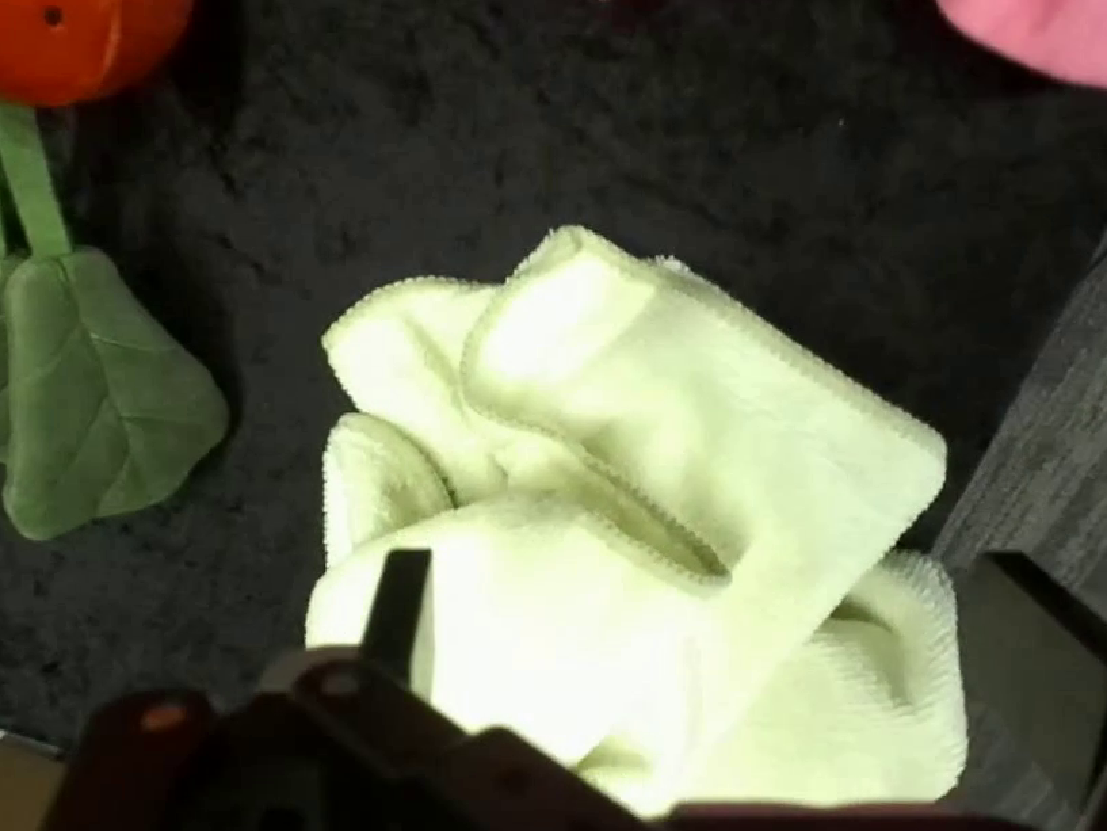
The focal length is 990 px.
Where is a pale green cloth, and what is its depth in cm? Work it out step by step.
Pixel: (659, 487)
Endpoints: (325, 534), (926, 504)
Size in pixels = √((926 - 325)² + (534 - 504)²) = 602 px
Actual size ≈ 16.5 cm
Distance = focal length · actual size / size in pixels = 990 · 16.5 / 602 = 27.1 cm
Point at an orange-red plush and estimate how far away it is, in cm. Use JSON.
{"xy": [39, 30], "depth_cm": 20.1}
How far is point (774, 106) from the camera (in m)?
0.256
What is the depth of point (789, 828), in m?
0.094
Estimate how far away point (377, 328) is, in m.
0.277
